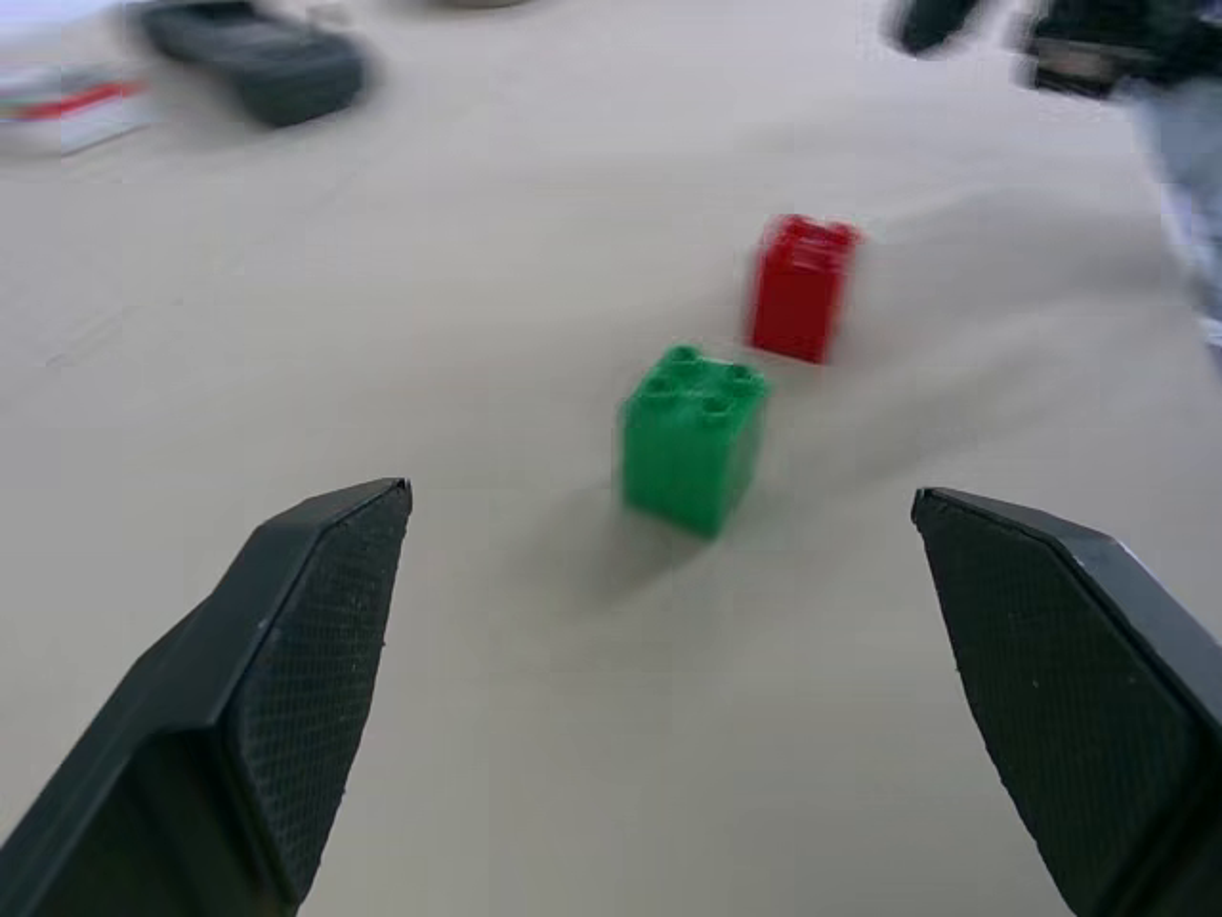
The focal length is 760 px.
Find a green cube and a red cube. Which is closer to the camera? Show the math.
Green cube: pixel (694, 415), depth ≈ 19.9 cm
Red cube: pixel (808, 256), depth ≈ 26.0 cm
Comparison: 19.9 < 26.0
Answer: green cube
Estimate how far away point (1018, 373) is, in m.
0.27
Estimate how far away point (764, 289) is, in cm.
26.7
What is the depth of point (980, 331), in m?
0.29
